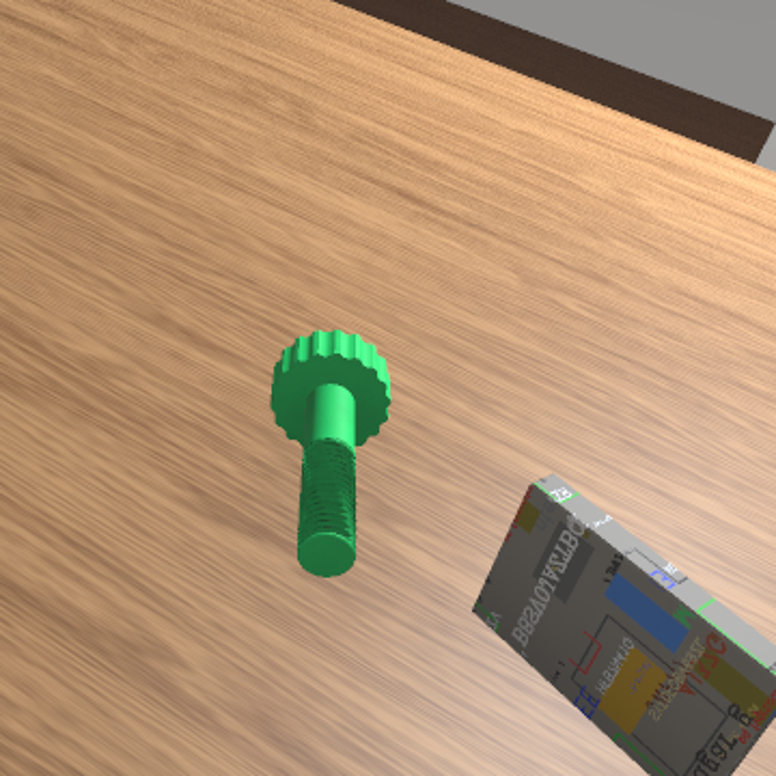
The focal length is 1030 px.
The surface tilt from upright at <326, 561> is 0°.
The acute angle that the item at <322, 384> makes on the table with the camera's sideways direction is 88°.
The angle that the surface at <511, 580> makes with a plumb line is 0°.
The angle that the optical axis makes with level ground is 32°.
